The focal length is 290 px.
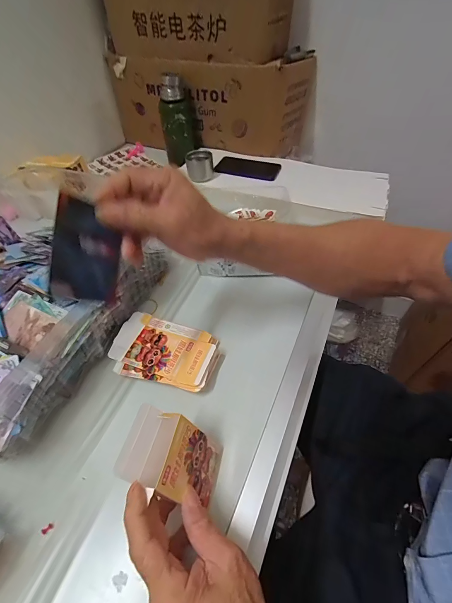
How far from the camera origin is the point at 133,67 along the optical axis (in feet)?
2.56

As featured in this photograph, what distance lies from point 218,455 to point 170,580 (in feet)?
0.41

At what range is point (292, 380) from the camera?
487mm

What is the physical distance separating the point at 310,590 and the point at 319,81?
100.3cm

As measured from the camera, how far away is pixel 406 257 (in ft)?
1.06

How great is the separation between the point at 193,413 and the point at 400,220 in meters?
0.63

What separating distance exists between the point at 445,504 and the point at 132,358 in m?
0.36

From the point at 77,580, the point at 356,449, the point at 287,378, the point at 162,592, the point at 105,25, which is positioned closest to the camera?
the point at 162,592

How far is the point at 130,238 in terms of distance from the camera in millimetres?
274

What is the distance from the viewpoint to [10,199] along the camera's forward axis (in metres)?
0.68

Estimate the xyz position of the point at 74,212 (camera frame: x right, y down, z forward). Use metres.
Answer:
(-0.120, -0.070, 0.231)

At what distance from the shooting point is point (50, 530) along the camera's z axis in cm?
30.4

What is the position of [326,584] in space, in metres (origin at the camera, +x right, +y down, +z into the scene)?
(0.113, 0.316, 0.326)

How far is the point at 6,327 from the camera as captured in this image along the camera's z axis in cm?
36.7

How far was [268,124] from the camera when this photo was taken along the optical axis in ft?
3.17

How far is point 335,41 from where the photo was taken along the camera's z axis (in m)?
0.50

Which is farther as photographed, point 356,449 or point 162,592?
point 356,449

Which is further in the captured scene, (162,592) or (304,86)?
(304,86)

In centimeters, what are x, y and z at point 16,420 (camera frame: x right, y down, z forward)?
(-22.1, 12.5, 30.8)

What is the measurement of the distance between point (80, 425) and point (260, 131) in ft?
3.37

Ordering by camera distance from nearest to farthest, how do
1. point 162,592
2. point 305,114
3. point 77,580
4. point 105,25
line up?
point 162,592 → point 77,580 → point 105,25 → point 305,114

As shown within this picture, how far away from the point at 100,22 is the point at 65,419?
0.94 meters

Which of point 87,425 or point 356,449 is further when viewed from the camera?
point 356,449
